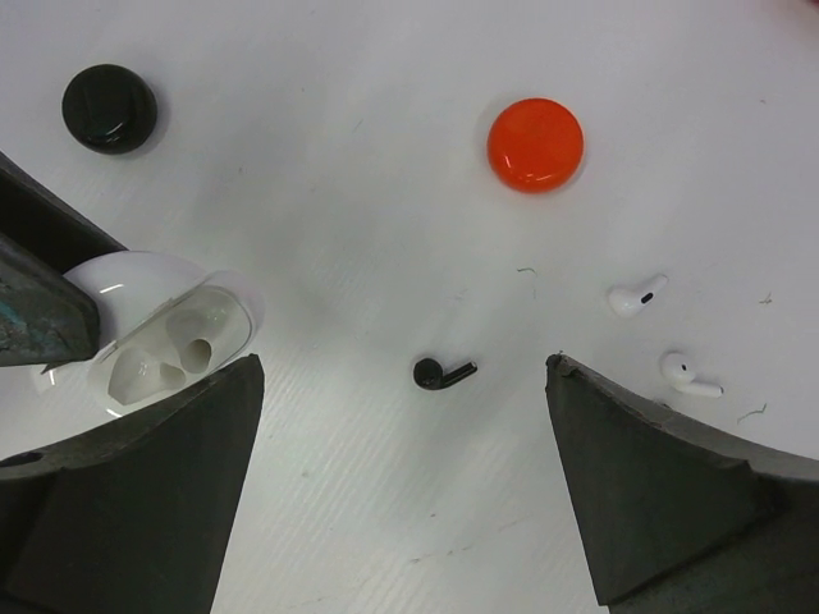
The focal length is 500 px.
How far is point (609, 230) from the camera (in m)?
0.264
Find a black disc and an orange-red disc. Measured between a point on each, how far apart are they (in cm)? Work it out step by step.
Black disc: pixel (110, 108), depth ~ 26.5 cm
Orange-red disc: pixel (535, 143), depth ~ 25.1 cm
Gap in the image plane ~ 22.5 cm
Depth gap = 26.5 - 25.1 = 1.4 cm
Straight-line distance = sqrt(gap in the image plane**2 + depth gap**2) = sqrt(22.5**2 + 1.4**2) = 22.5 cm
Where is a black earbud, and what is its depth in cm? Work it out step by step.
Pixel: (428, 374)
Edges: (413, 374), (471, 374)
Apparent size = 471 - 413 = 58 px
Real size ~ 3.0 cm
Depth = focal length * real size / apparent size = 500 * 3.0 / 58 = 25.9 cm
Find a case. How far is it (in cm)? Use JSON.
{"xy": [166, 335], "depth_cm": 11.4}
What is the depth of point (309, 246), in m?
0.273
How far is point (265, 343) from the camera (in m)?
0.269
